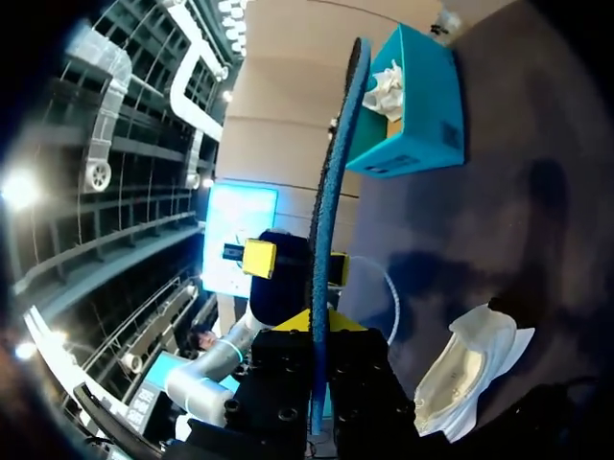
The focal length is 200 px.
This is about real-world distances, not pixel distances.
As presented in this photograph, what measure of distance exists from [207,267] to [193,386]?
1607 mm

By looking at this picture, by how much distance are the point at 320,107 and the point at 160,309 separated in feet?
20.443

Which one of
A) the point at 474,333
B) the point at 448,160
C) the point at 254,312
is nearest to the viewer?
the point at 474,333

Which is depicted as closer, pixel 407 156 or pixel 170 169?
pixel 407 156

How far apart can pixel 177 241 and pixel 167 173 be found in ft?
6.198

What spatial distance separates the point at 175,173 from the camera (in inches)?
169.20

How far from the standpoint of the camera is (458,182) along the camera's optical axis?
29.8cm

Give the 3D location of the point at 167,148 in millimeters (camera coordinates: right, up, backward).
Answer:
(-3723, 2129, -3508)

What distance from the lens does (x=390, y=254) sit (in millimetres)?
530

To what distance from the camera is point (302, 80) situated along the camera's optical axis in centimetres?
162.8

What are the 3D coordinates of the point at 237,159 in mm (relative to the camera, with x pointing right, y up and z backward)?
(-822, 751, -1775)

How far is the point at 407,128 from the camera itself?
0.249 meters

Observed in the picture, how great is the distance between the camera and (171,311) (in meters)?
4.504

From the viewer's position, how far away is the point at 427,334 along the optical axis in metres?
0.321

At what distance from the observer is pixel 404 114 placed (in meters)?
0.244

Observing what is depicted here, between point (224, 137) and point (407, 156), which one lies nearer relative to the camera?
point (407, 156)

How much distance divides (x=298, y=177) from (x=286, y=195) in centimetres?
20.9

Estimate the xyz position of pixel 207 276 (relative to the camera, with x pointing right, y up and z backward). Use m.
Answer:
(-1.088, -0.394, -1.702)

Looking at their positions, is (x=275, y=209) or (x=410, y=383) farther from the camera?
(x=275, y=209)

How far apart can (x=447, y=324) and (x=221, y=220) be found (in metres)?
1.825

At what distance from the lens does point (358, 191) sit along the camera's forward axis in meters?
2.042

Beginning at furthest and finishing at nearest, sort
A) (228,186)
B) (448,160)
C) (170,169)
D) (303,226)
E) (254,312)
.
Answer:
(170,169) > (303,226) > (228,186) > (448,160) > (254,312)

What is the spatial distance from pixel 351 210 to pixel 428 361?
1.858m
